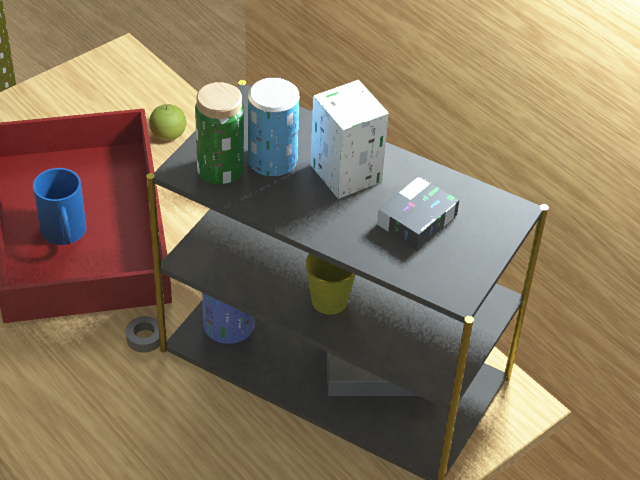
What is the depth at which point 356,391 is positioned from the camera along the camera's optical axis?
201.3 centimetres

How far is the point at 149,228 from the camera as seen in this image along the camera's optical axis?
7.388 feet

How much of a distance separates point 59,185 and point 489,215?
2.549 ft

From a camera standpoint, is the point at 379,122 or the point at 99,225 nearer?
the point at 379,122

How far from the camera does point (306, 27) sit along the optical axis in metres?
2.659

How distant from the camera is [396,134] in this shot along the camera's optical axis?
258.6 cm

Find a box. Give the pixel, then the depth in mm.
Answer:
(417, 212), 1747 mm

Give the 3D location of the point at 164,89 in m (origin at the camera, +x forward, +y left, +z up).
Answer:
(2.497, 0.283, 0.274)

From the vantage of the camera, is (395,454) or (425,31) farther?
(425,31)

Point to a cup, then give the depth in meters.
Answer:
(328, 285), 1.837 meters

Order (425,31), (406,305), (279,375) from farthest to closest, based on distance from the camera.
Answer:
1. (425,31)
2. (279,375)
3. (406,305)

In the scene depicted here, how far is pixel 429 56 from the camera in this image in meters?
2.391

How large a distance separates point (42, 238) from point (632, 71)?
38.05 inches

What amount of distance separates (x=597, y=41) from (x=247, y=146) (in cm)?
57.1

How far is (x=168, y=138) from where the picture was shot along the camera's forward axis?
237.8 cm

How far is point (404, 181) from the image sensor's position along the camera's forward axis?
5.993 ft

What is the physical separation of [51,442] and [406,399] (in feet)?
1.698

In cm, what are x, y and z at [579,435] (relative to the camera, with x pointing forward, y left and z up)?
(257.3, -48.7, -36.7)

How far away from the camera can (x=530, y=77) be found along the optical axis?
7.236 feet
